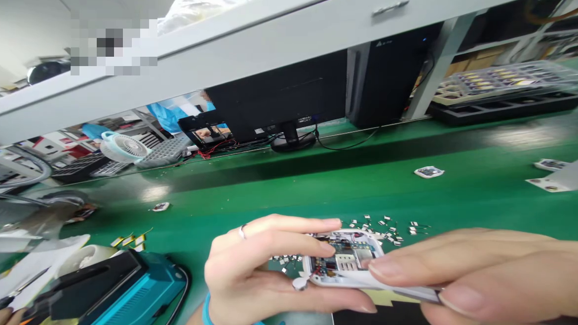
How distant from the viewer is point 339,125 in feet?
2.290

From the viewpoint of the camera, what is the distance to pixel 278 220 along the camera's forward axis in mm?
96

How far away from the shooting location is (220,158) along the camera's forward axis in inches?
27.49

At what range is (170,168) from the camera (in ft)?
2.330

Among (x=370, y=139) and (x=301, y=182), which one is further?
(x=370, y=139)

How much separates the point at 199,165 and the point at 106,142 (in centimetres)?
51.5

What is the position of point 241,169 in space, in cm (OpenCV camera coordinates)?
(-19.8, 3.9, 60.9)

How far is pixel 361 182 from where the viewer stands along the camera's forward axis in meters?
0.434

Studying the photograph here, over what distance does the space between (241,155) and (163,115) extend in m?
0.969

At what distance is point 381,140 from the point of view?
0.581m

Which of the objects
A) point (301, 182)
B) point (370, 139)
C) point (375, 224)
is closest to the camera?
point (375, 224)

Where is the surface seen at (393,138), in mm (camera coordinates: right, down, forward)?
(350, -104, 579)

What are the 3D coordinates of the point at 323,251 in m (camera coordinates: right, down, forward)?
(0.019, 0.065, 0.083)

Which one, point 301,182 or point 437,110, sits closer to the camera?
point 301,182

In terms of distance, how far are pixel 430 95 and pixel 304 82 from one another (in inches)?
16.83

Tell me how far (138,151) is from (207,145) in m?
0.485

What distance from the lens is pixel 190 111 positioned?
1166 millimetres

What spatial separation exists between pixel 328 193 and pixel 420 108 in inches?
21.59

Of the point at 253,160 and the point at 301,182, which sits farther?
the point at 253,160

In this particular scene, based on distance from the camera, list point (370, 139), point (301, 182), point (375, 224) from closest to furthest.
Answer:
point (375, 224), point (301, 182), point (370, 139)

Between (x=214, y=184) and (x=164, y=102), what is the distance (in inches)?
42.41

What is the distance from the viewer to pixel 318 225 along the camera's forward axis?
98 millimetres

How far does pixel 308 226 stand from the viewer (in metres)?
0.096
